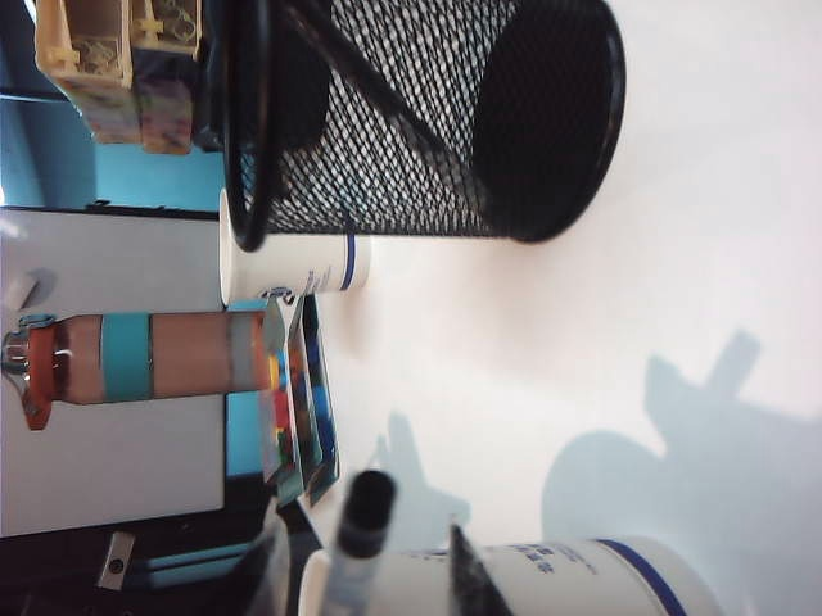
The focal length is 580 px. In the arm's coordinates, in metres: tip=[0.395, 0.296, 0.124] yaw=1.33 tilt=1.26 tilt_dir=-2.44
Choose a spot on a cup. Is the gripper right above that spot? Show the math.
Cup: at (296, 263)
Where the gripper would land: (754, 491)
Offset right in the picture: about -0.258 m
Offset up in the picture: about 0.073 m
Picture right, in the arm's axes = (cos(yaw), sin(yaw)) = (cos(1.33), sin(1.33)) = (0.238, 0.971)
Picture up, in the arm's axes = (-sin(yaw), cos(yaw)) = (-0.971, 0.238)
Move = offset right * picture right + offset up * picture up = -0.258 * (0.238, 0.971) + 0.073 * (-0.971, 0.238) = (-0.132, -0.233) m
New position = tip + move = (0.395, 0.296) + (-0.132, -0.233) = (0.263, 0.063) m
Length of the move = sqrt((-0.132)^2 + (-0.233)^2) = 0.268 m
Lined up (within 0.02 m)? 0.268 >= 0.02, so no
